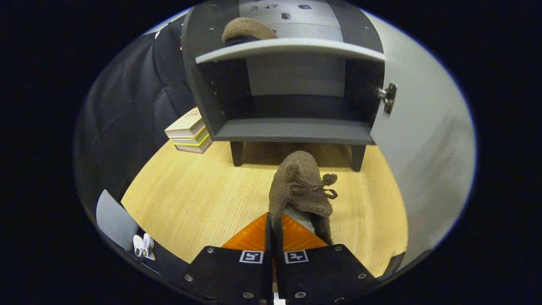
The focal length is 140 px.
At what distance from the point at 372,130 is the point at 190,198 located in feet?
1.425

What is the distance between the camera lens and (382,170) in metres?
0.291

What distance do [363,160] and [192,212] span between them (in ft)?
1.500

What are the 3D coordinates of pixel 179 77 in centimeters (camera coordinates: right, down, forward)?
(-59.7, -58.1, 56.8)

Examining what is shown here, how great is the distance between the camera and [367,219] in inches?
7.90

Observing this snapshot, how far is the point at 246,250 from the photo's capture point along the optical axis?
2.68 inches

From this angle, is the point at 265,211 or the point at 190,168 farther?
the point at 190,168

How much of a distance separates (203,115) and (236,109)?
12.2cm

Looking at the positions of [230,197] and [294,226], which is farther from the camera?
[230,197]

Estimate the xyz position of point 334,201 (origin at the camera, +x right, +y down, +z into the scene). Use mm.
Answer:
(122, 100, 249)

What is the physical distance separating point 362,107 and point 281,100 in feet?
0.764

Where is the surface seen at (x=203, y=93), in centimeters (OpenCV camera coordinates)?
(-13.4, -14.0, 21.2)

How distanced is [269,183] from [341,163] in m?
0.192

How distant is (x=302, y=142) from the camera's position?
399 millimetres

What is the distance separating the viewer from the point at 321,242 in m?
0.080

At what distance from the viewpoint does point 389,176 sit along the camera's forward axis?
0.272m

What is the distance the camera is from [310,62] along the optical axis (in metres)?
0.324

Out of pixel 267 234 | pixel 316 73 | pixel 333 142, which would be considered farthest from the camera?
pixel 316 73

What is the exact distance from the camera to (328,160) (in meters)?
0.342

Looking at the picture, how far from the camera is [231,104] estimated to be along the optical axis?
0.316 m

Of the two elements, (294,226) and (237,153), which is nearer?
(294,226)

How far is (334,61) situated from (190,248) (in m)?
0.672

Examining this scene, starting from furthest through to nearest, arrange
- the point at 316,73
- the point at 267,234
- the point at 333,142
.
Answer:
the point at 316,73, the point at 333,142, the point at 267,234
